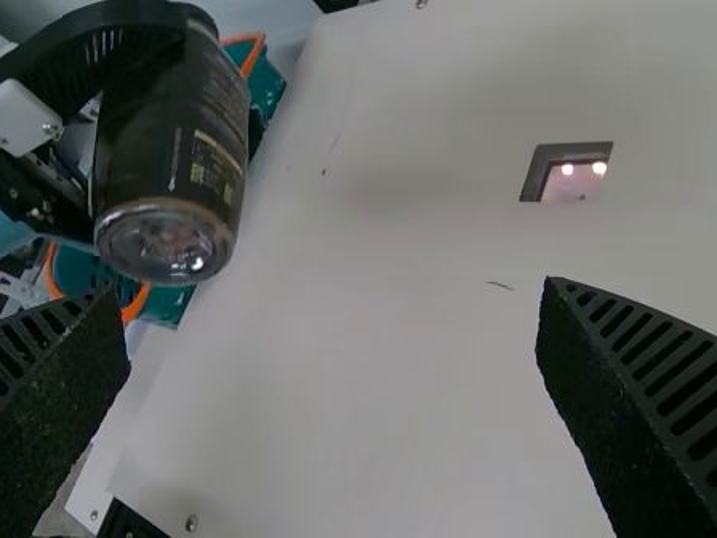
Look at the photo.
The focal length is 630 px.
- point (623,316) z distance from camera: 9.9 centimeters
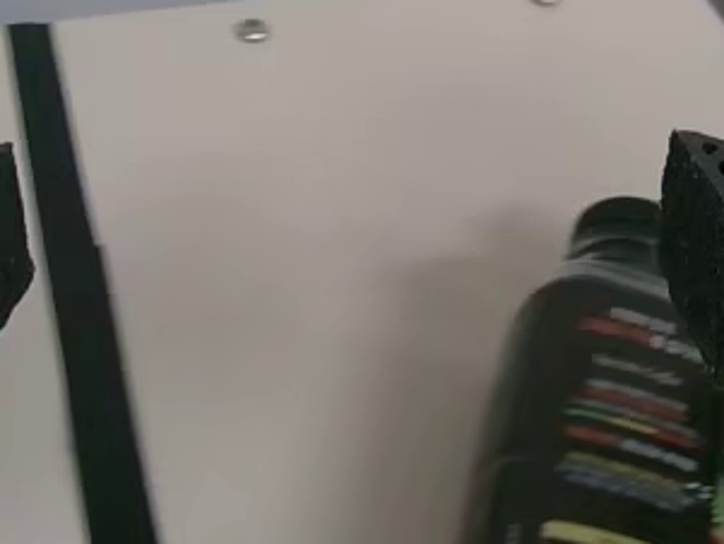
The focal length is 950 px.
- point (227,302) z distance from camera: 31.9 centimeters
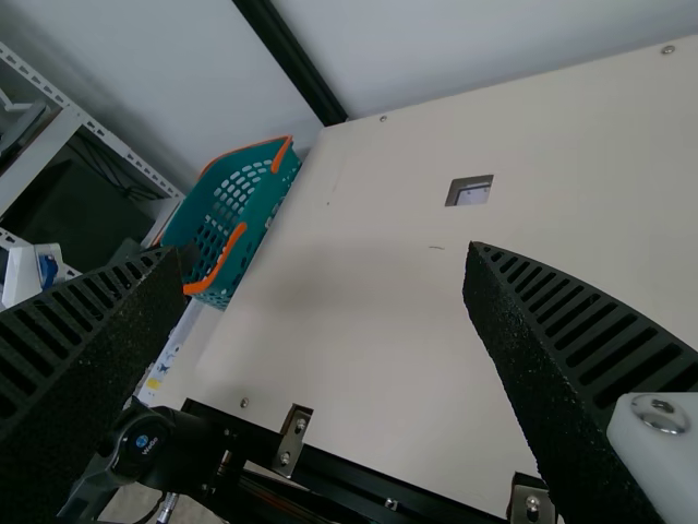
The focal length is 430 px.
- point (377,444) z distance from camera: 46.3 centimeters
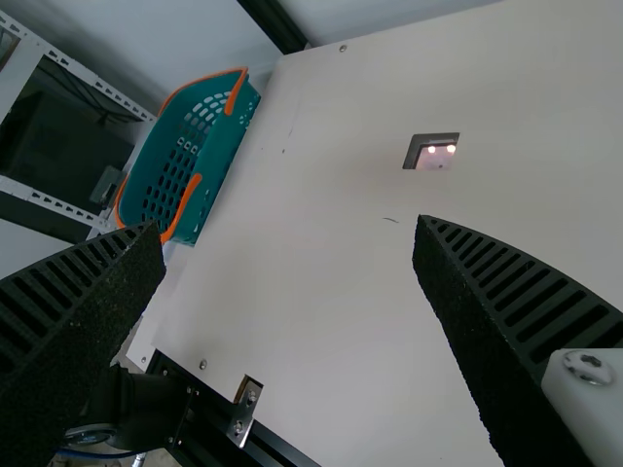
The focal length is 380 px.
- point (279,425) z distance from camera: 44.7 centimeters
